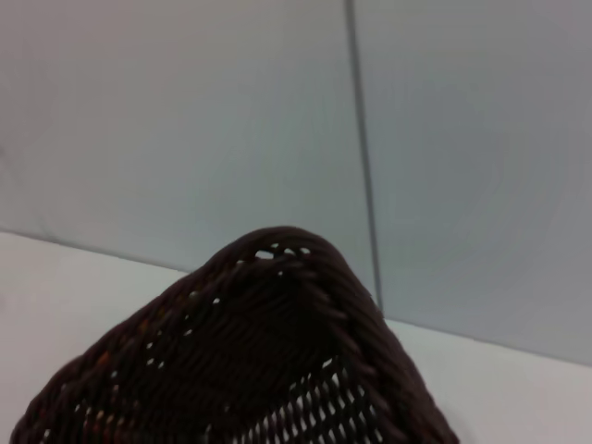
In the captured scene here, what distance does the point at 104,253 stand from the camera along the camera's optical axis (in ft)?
2.111

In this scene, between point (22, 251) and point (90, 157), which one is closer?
point (90, 157)

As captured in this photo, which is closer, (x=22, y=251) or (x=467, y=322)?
(x=467, y=322)

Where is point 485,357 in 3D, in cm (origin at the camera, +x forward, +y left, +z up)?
(45.1, -14.6, -10.7)

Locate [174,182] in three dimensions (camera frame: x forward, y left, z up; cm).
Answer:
(49.4, 11.3, 3.6)

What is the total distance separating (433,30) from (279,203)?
0.610ft

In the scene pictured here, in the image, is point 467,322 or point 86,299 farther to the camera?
point 86,299

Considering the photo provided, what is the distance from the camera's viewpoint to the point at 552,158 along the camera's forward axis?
0.329 m

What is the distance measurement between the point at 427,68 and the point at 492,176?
3.18 inches

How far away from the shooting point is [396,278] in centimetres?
44.7

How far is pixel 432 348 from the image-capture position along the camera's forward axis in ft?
1.521

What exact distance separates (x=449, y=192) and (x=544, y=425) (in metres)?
0.183

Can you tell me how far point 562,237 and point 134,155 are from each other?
349mm

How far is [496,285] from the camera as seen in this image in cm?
40.9

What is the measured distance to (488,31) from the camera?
0.974 feet

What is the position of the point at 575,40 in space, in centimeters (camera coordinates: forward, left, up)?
(28.4, -13.7, 9.2)

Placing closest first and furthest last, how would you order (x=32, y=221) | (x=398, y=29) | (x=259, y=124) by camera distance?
(x=398, y=29), (x=259, y=124), (x=32, y=221)

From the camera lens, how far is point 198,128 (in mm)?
434

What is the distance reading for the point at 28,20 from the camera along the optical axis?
444mm

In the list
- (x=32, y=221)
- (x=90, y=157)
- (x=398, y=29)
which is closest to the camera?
(x=398, y=29)

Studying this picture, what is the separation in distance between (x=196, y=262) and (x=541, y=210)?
0.338 metres

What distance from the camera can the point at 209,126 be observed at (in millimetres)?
427

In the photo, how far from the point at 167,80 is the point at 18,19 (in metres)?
0.141
